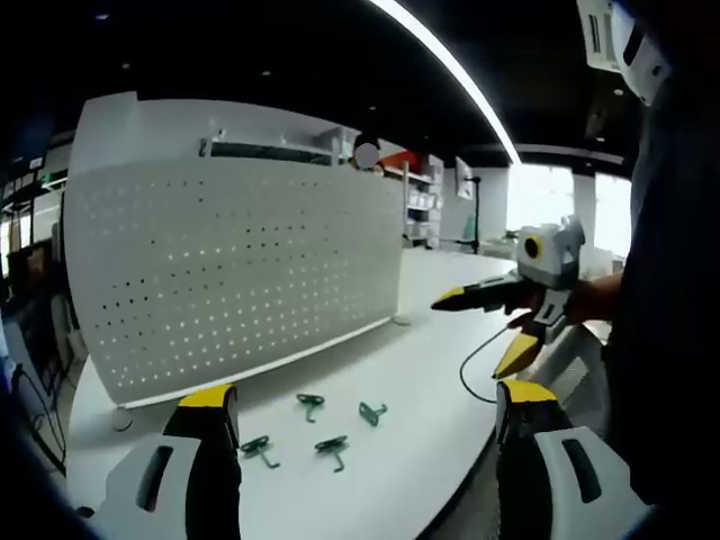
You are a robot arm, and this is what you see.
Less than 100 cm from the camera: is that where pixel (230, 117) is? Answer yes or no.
No.
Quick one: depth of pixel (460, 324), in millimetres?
611 mm.
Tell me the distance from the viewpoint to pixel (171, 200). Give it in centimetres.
23.9 cm.
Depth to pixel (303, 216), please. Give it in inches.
15.9 in.
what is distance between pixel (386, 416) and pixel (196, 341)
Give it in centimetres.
31.5 cm.
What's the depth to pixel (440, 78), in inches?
82.7 in.
